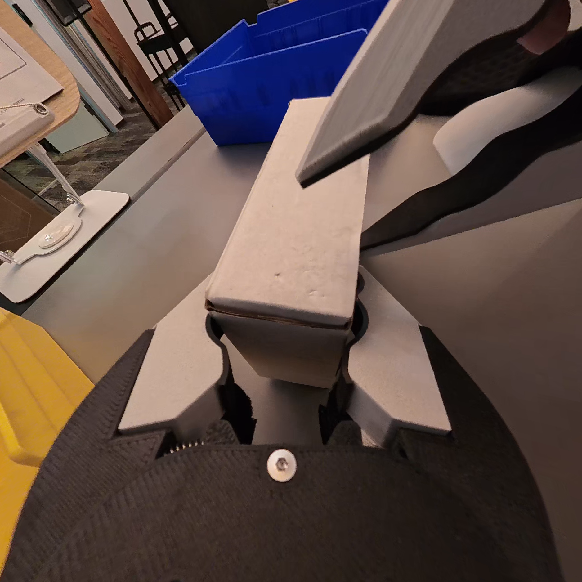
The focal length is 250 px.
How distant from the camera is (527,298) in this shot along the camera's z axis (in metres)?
0.163

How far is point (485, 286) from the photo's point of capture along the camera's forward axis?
176 millimetres

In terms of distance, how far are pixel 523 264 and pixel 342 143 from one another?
0.191 m

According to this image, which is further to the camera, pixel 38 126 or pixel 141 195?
pixel 141 195

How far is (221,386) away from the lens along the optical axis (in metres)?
0.071

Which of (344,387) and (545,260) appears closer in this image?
(344,387)

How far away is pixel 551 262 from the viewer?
171mm

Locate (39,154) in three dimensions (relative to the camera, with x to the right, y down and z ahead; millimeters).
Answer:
(-351, -189, 347)

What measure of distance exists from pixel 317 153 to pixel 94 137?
15.645 ft

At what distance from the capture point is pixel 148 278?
291 mm

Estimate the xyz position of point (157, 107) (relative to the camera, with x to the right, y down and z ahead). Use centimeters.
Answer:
(-134.5, -182.9, 250.6)

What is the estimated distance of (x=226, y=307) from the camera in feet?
0.285

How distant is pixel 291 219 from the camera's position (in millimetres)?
101

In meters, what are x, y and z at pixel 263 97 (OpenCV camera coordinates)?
(-0.036, -0.246, 0.320)

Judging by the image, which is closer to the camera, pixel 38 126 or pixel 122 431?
pixel 122 431

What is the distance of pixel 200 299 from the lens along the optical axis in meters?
0.105

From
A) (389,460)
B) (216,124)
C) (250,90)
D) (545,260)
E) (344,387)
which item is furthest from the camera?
(216,124)

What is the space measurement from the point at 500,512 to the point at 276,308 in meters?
0.067

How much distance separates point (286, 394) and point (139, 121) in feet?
14.232

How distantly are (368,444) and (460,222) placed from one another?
2.74 inches

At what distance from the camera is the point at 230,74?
0.308m

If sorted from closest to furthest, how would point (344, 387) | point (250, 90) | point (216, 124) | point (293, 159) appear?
1. point (344, 387)
2. point (293, 159)
3. point (250, 90)
4. point (216, 124)

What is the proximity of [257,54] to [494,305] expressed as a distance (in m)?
0.565
